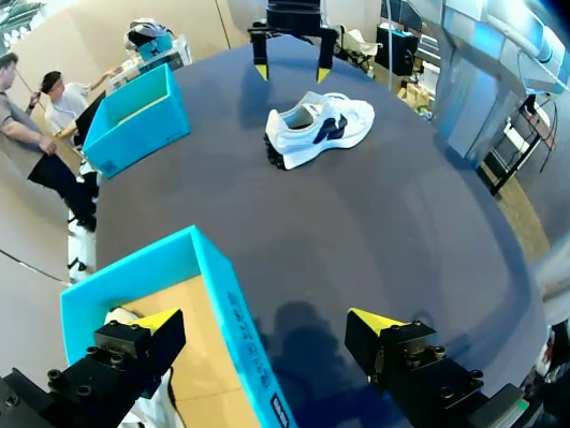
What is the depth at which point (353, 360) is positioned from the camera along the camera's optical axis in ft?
0.943

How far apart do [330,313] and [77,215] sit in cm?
222.0

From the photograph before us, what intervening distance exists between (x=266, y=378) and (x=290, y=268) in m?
0.183

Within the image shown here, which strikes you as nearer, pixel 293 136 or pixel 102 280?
pixel 102 280

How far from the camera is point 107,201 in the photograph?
49.6cm

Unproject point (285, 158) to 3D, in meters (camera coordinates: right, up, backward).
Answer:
(0.001, 0.115, -0.459)

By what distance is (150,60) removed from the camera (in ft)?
4.622

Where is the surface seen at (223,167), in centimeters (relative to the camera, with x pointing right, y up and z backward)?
(-13.8, 10.6, -49.8)

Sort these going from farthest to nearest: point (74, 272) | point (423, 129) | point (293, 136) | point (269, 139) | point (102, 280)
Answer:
1. point (74, 272)
2. point (423, 129)
3. point (269, 139)
4. point (293, 136)
5. point (102, 280)

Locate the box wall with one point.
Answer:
(248, 340)

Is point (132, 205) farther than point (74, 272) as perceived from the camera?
No

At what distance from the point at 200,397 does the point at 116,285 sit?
0.233 m

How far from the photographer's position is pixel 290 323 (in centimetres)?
32.7

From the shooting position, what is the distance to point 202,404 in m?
0.255

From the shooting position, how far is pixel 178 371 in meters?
0.285

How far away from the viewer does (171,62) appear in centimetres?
154.8

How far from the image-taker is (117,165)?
0.526m

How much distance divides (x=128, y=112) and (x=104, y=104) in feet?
0.384
